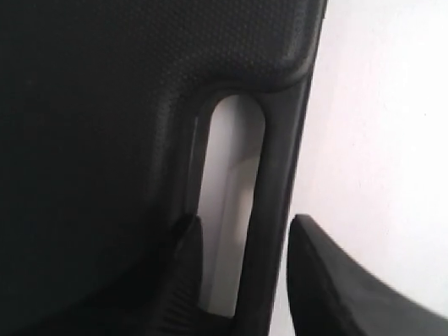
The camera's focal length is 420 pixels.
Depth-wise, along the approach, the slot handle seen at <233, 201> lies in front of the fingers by 0.069 m.
